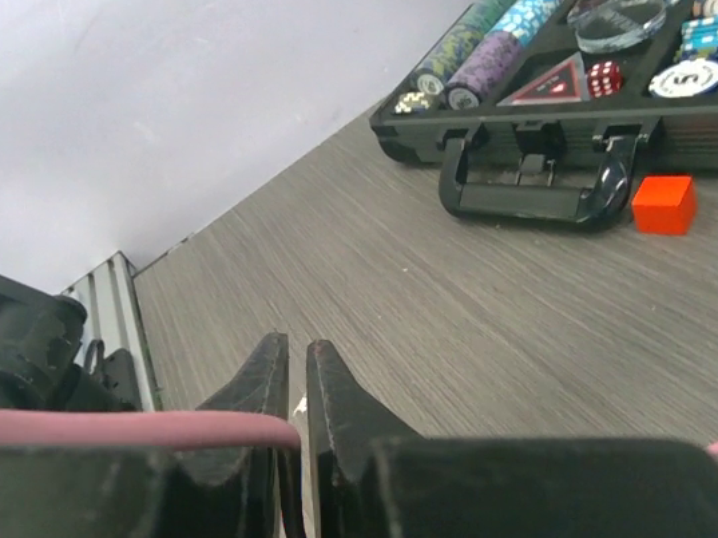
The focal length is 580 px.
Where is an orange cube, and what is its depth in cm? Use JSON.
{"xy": [665, 206], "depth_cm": 32.5}
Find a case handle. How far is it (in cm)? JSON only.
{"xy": [582, 206], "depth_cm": 35.8}
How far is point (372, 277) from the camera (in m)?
0.45
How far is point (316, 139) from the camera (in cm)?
74.1
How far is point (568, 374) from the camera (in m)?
0.31
